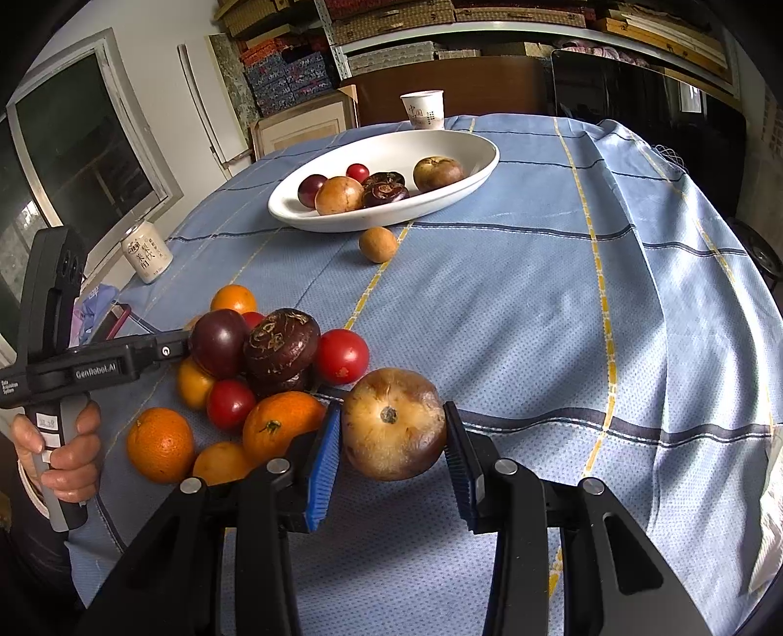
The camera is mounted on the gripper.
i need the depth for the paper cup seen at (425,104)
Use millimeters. 384 mm.
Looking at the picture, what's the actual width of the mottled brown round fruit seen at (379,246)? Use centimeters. 2.6 cm.
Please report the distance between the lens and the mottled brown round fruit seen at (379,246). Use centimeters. 21.0 cm.
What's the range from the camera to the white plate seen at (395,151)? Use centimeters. 36.5 cm.
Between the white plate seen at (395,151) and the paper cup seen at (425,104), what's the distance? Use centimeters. 12.9 cm.
